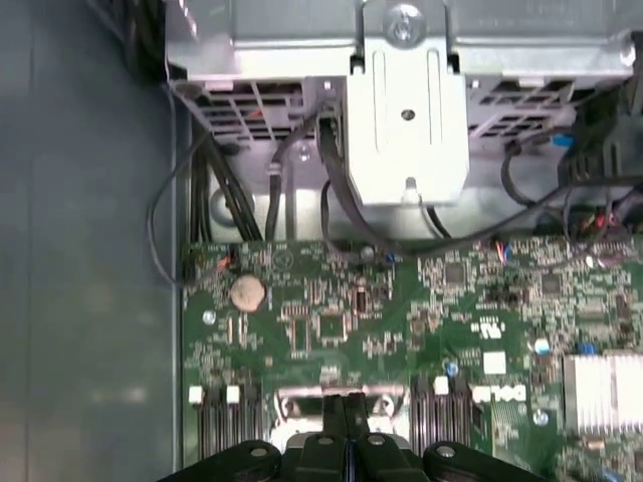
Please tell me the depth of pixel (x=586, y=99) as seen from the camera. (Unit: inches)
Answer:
7.5 in.
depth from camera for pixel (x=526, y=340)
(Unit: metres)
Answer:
0.236 m.
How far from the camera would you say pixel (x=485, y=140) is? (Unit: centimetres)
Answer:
24.9 cm.
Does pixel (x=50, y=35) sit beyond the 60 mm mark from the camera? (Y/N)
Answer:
Y.
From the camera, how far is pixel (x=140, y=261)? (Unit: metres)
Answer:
0.190 m.
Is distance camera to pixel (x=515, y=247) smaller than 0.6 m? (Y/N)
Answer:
Y.
